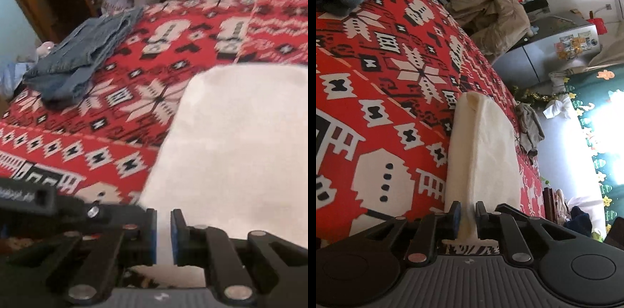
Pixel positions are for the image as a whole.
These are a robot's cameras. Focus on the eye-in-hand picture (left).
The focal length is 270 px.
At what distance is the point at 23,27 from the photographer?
5.056ft

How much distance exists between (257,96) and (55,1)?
2.491m

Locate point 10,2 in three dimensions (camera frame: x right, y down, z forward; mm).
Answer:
(-985, -1028, 1403)

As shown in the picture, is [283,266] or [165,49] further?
[165,49]

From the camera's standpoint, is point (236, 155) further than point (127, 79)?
No

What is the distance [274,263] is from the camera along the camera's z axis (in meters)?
0.063

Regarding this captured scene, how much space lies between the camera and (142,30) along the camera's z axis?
0.492 metres

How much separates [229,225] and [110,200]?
0.132 meters

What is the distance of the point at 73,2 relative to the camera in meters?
1.955

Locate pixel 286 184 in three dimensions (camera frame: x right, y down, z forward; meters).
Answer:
(0.089, 0.021, 0.162)

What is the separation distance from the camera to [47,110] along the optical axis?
417 millimetres

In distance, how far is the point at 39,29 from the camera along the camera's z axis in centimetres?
163.7

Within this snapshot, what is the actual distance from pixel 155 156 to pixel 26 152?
0.680 feet

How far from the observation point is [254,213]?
0.161 meters

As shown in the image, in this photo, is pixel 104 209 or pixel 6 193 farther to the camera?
pixel 104 209

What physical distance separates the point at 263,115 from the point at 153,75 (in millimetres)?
210

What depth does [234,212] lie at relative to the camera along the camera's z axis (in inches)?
6.56
